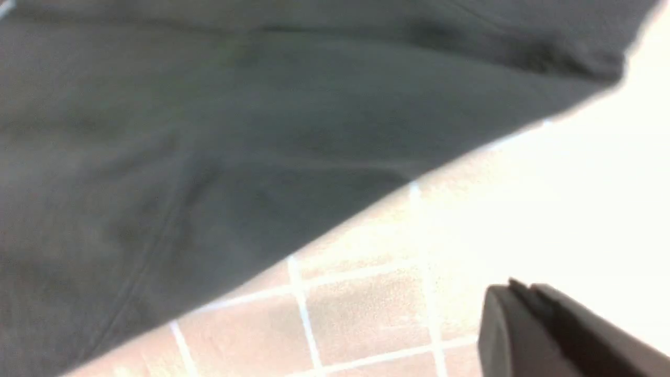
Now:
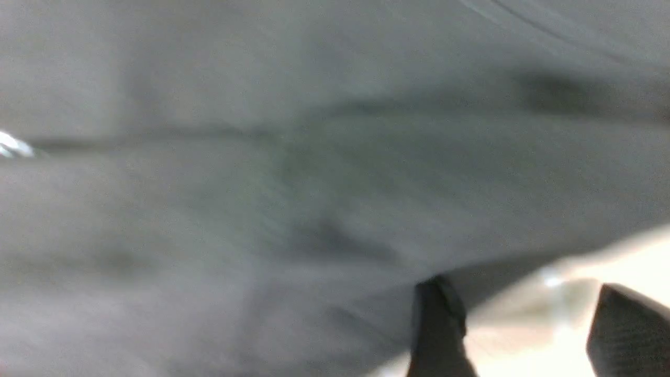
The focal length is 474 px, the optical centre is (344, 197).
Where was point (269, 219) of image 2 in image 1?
[211, 113]
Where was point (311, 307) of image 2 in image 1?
[236, 191]
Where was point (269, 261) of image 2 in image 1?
[207, 147]
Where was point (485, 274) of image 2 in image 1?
[372, 177]
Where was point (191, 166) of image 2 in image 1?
[150, 60]
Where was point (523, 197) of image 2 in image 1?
[404, 120]
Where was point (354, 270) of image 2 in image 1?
[274, 163]
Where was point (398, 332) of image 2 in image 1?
[302, 218]
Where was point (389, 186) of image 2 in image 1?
[309, 99]
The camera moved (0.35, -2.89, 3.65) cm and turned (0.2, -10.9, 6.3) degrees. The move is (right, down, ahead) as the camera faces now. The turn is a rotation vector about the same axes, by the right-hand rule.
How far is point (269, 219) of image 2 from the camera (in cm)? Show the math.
Match in image 1: (211, 113)
Lens distortion: small
Without the rotation = (211, 113) rotated by (-0.2, 10.9, -6.3) degrees = (296, 127)
Shift in y = 127 - 219 = -92 px
Pixels from centre = 127 - 197 = -70 px
Depth = (focal length * move down - pixels from centre * move ahead) / shift = (474 * (-2.89) - (-70) * 3.65) / (-92) = (-1369.86 - (-255.5)) / (-92) = -1114.36 / (-92) = 12.1 cm
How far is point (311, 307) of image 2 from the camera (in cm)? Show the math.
Match in image 1: (236, 191)
Lens distortion: small
Without the rotation = (236, 191) rotated by (-0.2, 10.9, -6.3) degrees = (328, 199)
Shift in y = 199 - 307 = -108 px
Pixels from centre = 199 - 197 = 2 px
Depth = (focal length * move down - pixels from centre * move ahead) / shift = (474 * (-2.89) - 2 * 3.65) / (-108) = (-1369.86 - 7.3) / (-108) = -1377.16 / (-108) = 12.8 cm
